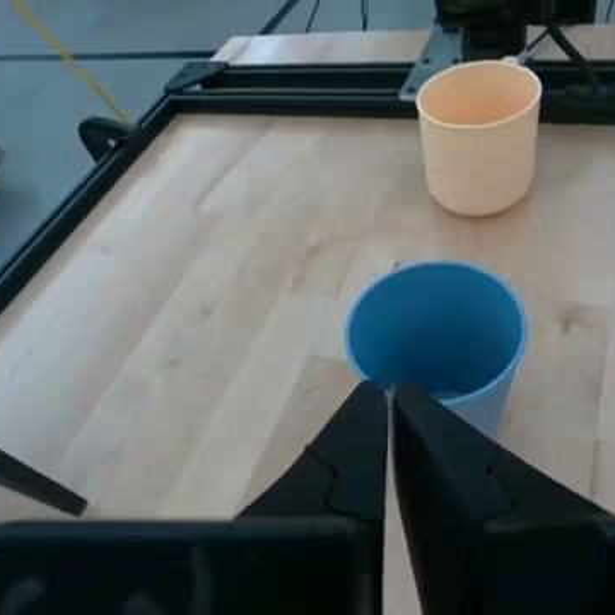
**Question:** Between saying the smooth blue cup is on the photo's right and saying it is on the photo's left, which is accurate, the second or the first?
**Answer:** the first

**Question:** From the camera's view, does the tan mug add to the count of things on the gripper's right side?
**Answer:** yes

**Question:** If the gripper moves left in the camera's view, relative to the tan mug is it heading toward it or away from it?
**Answer:** away from it

